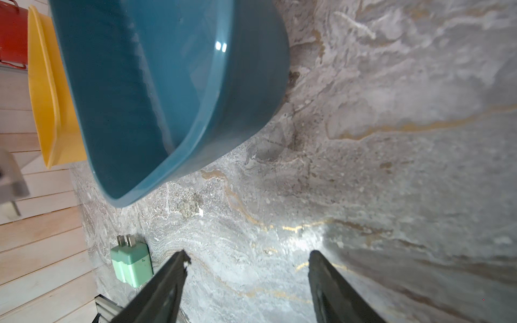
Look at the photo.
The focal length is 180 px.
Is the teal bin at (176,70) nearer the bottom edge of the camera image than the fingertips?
no

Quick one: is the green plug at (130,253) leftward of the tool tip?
yes

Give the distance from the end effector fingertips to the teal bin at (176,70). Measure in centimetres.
16.0 cm

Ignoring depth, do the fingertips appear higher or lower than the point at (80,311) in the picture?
higher

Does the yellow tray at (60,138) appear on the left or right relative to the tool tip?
left

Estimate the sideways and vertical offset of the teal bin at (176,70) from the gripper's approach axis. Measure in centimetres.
left by 6.8 cm / up by 8.2 cm

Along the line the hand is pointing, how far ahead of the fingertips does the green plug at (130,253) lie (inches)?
4.0 in

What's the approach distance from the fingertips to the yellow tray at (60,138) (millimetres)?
151 mm

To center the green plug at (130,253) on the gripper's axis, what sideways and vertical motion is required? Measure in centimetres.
left by 16.2 cm / down by 12.7 cm

